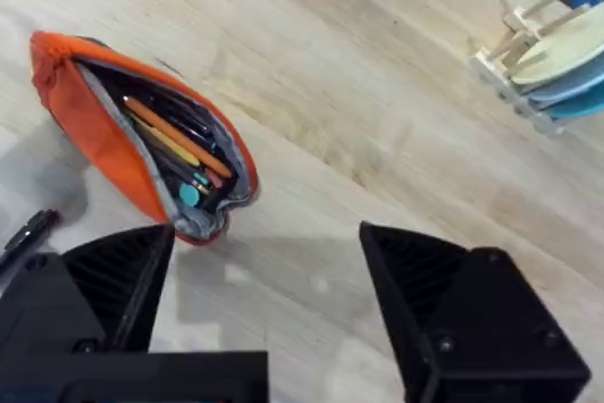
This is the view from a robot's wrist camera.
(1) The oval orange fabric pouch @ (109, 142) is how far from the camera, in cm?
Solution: 33.9cm.
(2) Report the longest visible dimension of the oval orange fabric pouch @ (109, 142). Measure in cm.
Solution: 20.8cm.
